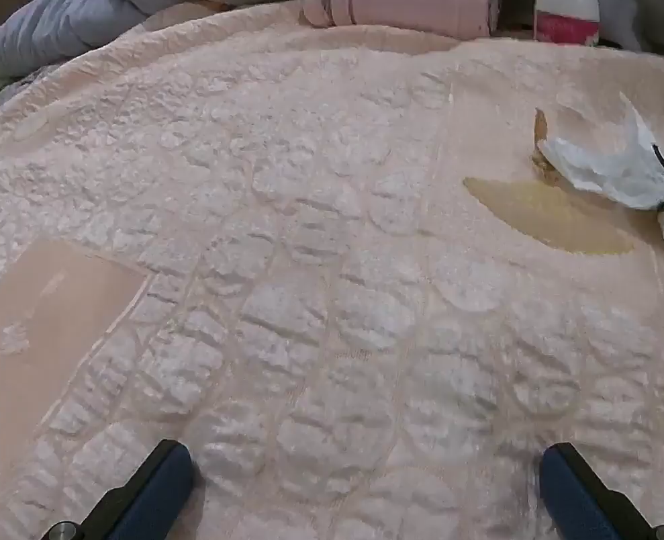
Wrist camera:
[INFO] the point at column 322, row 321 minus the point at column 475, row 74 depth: -0.08m.
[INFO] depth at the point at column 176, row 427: 0.10m.
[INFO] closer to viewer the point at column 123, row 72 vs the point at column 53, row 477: The point at column 53, row 477.
